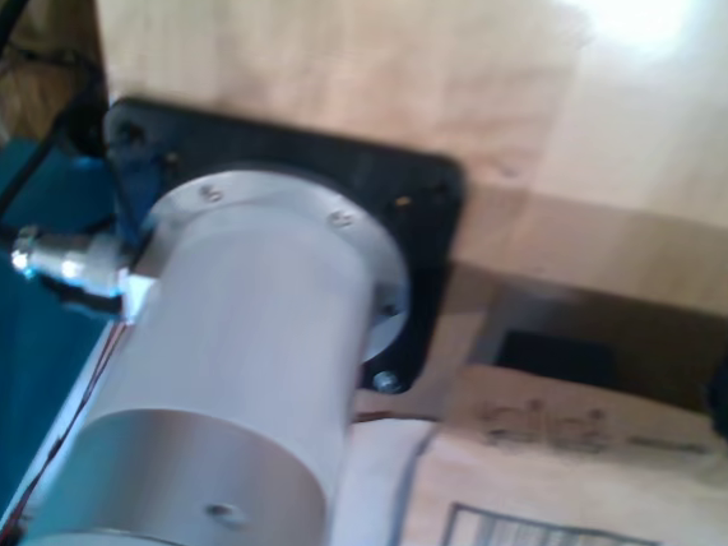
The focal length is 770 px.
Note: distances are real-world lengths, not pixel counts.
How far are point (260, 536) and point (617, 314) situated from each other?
192mm

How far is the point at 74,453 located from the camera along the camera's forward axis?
24.0 centimetres

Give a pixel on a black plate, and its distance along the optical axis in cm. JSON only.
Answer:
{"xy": [425, 212], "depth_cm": 31.3}

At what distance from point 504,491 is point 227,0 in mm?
201

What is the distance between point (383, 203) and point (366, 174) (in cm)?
1.5

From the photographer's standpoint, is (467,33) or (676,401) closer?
(467,33)

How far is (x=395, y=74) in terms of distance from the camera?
11.02 inches

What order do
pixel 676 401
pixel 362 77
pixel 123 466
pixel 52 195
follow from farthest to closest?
pixel 52 195
pixel 676 401
pixel 362 77
pixel 123 466

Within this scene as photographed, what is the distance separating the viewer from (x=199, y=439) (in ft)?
0.761

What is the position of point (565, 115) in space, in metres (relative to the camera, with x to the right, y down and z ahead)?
(0.072, -0.056, 0.281)

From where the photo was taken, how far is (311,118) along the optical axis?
29.7 cm

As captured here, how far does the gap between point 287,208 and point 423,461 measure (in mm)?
112

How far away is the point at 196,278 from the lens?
283 millimetres

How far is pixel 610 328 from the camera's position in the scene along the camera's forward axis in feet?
1.139

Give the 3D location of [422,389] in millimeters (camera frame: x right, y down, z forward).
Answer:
(30, 59, 394)

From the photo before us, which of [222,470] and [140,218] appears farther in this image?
[140,218]

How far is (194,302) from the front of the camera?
273 millimetres

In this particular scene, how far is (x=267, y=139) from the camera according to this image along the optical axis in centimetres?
30.0
